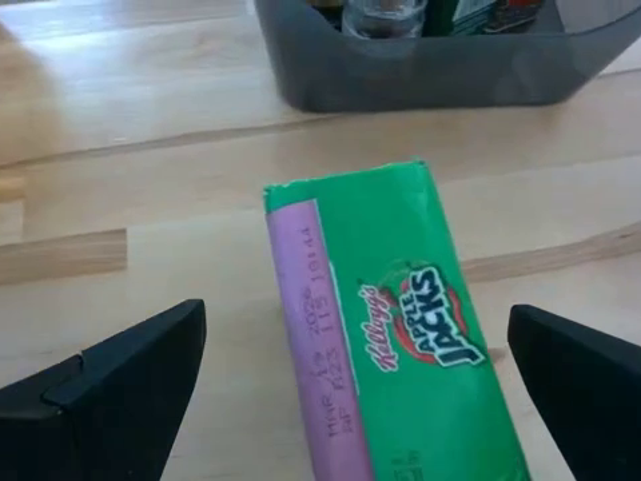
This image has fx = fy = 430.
Q1. Distance of the spot at pixel <119, 139> from the lens? Use mm.
A1. 239 millimeters

Q2. How far does the camera sit from the spot at pixel <553, 122>? Use mm.
A2. 246 millimeters

Q3. At what distance from the camera does the spot at pixel <273, 297> appear? Use mm.
A3. 210 millimeters

Q4. Which lies at a shorter distance from the camera: the spot at pixel <526, 68> or the spot at pixel <530, 370>?
A4. the spot at pixel <530, 370>

Q5. the depth at the spot at pixel <468, 279>? Use mm.
A5. 214 millimeters

Q6. Tell me the distance from the viewpoint to the spot at pixel <47, 239>. Use mm.
A6. 219 millimeters

